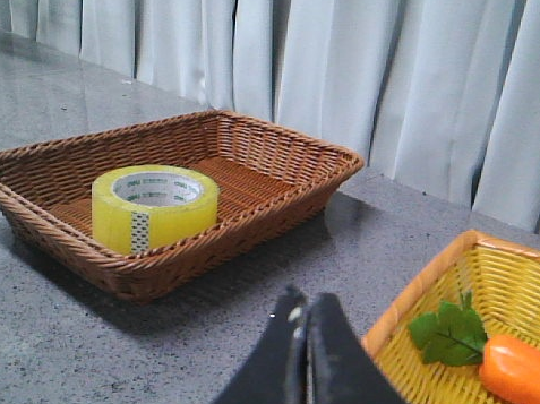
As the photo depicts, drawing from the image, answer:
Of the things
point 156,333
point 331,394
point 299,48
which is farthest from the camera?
point 299,48

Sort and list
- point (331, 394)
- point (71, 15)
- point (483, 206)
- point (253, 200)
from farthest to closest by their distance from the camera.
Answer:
point (71, 15) > point (483, 206) > point (253, 200) > point (331, 394)

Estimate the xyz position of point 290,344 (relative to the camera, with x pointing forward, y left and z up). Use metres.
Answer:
(0.091, -0.003, -0.023)

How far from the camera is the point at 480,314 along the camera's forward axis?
0.458 metres

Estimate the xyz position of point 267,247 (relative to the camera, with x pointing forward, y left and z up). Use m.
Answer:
(0.552, 0.002, -0.045)

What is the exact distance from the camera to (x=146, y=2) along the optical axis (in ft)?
3.306

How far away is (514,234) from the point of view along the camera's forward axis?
631 mm

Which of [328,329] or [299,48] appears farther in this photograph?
[299,48]

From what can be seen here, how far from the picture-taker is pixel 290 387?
0.079 m

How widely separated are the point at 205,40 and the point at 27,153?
1.433 feet

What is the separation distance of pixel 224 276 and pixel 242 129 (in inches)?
10.38

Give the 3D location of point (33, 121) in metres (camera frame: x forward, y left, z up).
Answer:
(0.813, 0.334, 0.115)

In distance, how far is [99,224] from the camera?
480mm

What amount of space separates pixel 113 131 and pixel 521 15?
466mm

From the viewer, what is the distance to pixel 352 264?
0.539 meters

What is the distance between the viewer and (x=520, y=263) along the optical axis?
45.6cm

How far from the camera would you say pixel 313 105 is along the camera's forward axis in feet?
2.649

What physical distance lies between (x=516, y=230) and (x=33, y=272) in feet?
1.684

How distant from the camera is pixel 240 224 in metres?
0.454

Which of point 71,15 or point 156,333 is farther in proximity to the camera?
point 71,15

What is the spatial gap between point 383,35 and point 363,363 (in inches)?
26.85

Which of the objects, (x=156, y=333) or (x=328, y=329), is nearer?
(x=328, y=329)

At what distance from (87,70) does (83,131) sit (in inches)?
13.88
